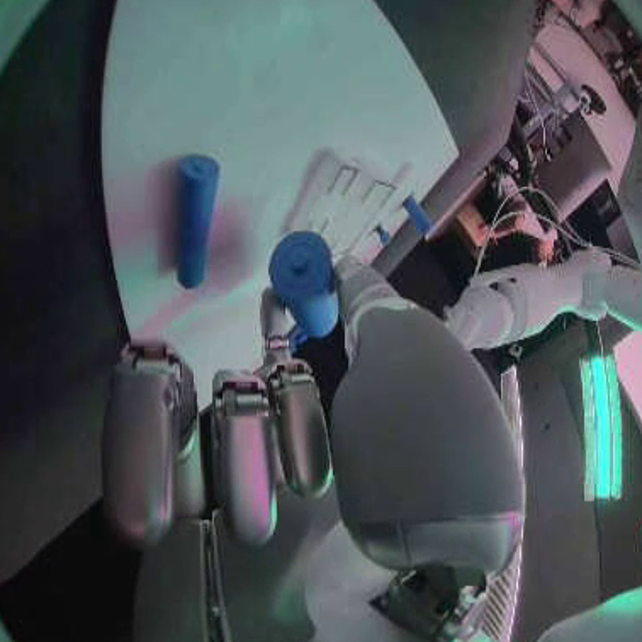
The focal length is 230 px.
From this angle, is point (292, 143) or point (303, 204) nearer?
point (292, 143)

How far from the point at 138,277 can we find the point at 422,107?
8.10 inches

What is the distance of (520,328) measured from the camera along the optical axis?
1.043 feet

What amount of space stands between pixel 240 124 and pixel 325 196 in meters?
0.07

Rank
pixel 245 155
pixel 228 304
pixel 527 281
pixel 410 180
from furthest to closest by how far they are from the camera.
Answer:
pixel 527 281, pixel 410 180, pixel 228 304, pixel 245 155

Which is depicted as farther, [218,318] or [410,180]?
[410,180]

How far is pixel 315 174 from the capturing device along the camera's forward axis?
0.13 metres

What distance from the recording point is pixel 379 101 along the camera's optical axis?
113 millimetres

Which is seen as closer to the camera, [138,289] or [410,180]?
[138,289]

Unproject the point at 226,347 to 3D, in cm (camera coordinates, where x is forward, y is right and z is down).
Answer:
(21.7, -9.4, 2.0)

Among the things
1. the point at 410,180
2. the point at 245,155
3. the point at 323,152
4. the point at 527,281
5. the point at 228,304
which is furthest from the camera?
the point at 527,281

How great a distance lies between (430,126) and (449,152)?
0.11 m

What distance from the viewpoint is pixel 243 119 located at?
7.6 cm

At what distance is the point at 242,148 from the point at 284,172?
0.103 feet

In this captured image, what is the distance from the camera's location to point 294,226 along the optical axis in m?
0.16

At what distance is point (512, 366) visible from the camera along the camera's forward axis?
7.820 ft

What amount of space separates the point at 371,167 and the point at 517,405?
3111mm

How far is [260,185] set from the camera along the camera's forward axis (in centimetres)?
10.9

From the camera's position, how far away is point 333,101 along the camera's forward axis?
0.315 feet

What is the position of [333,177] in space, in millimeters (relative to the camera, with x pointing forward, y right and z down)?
(125, 7, -67)

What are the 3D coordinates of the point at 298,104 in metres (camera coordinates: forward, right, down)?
(0.086, -0.011, -0.078)

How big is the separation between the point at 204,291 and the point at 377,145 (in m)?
0.14

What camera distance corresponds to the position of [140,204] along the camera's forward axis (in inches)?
2.67
